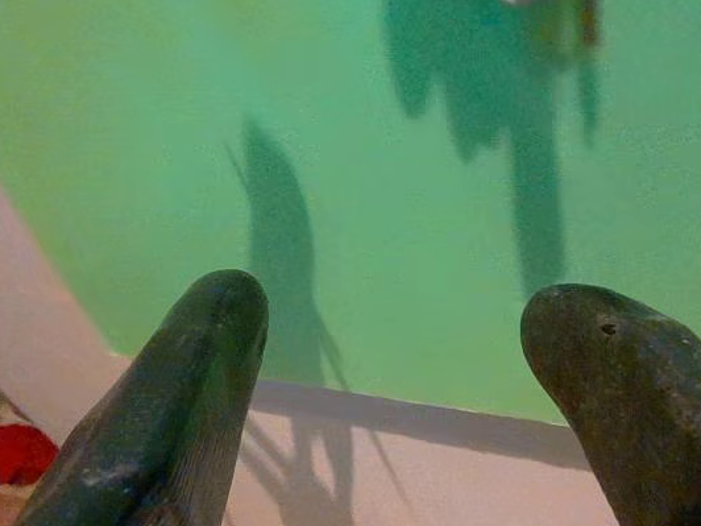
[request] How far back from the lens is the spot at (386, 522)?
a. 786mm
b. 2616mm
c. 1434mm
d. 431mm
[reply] d.
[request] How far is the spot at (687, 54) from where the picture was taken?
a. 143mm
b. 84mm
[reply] a.
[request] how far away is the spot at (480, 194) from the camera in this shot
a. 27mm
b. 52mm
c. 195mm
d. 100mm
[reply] c.
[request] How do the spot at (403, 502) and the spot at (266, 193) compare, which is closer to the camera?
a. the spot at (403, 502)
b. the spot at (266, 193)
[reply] b.
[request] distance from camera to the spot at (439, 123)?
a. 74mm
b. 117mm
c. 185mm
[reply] c.
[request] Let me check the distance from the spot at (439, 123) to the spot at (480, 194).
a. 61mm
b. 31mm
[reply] b.
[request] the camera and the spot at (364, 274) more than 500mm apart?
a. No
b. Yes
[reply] a.
